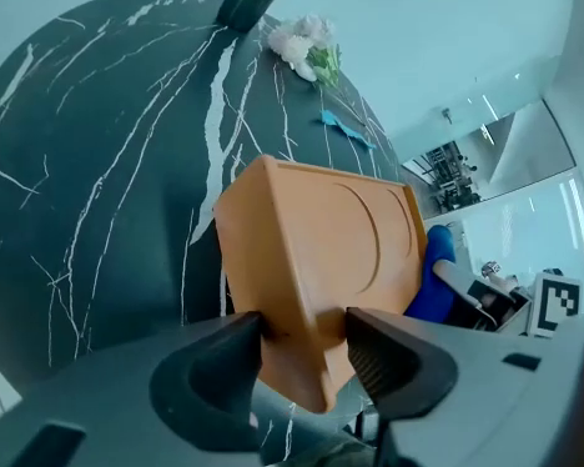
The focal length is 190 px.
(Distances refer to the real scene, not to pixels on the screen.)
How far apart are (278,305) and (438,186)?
15.114 feet

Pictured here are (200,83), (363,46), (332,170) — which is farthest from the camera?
(363,46)

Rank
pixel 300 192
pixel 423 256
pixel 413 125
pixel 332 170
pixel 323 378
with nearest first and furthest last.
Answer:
pixel 323 378, pixel 300 192, pixel 332 170, pixel 423 256, pixel 413 125

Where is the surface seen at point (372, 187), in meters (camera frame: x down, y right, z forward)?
(-0.045, 0.080, 0.174)

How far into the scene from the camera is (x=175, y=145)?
0.443 feet

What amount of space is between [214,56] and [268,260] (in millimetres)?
269

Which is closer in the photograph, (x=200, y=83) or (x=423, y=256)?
(x=200, y=83)

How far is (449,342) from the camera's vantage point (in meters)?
0.04

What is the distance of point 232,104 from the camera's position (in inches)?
7.05

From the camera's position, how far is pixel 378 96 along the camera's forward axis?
118.6 centimetres

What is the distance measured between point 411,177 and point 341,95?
3.48 metres

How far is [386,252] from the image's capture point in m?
0.16

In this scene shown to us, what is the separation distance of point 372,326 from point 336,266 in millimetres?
53

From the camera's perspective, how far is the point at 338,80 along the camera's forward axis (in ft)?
1.33

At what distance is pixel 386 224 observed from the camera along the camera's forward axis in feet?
0.58

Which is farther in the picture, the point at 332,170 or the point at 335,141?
the point at 335,141

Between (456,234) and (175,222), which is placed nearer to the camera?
(175,222)

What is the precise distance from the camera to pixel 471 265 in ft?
5.08

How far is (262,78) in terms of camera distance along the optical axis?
0.723 feet

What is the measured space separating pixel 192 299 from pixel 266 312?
6.1cm

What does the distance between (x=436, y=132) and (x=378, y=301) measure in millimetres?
2453

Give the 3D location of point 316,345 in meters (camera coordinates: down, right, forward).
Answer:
(0.053, 0.011, 0.083)

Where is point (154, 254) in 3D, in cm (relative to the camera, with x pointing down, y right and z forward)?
(1.6, -9.4, 11.4)
